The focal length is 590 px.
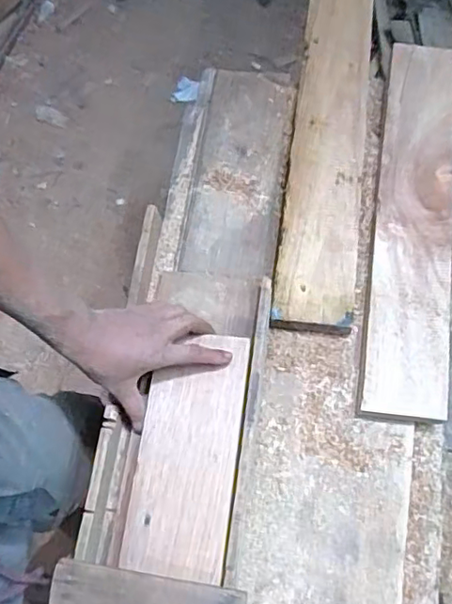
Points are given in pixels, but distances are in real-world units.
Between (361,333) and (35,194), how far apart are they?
1120 mm

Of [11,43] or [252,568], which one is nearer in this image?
[252,568]

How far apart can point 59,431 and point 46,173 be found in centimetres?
109.7

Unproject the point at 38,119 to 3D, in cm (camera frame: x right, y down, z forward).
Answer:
(-53.2, -51.6, 168.8)

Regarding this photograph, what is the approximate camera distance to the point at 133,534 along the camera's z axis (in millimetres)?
600

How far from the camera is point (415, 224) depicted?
83.2cm

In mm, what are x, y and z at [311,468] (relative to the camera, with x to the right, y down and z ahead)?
(106, 205, 724)

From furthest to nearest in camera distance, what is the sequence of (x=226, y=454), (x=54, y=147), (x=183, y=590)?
(x=54, y=147), (x=226, y=454), (x=183, y=590)

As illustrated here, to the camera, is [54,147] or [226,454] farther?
[54,147]

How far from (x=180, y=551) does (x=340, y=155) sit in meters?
0.594

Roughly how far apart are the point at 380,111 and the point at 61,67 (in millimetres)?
1140

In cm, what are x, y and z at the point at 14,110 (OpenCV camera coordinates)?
(-59.6, -53.8, 168.3)

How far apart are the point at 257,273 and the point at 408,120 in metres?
0.376

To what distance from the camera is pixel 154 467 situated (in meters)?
0.635

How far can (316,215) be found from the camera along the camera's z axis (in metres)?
0.823

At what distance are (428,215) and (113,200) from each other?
962 millimetres

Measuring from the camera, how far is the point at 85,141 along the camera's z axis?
5.456 feet

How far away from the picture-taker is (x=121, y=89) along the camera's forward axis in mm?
1763

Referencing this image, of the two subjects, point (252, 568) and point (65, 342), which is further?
point (252, 568)

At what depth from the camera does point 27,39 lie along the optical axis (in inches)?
69.58

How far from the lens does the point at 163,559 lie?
586 millimetres

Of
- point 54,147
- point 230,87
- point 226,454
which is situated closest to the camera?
point 226,454

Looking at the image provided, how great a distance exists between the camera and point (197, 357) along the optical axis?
63.9cm
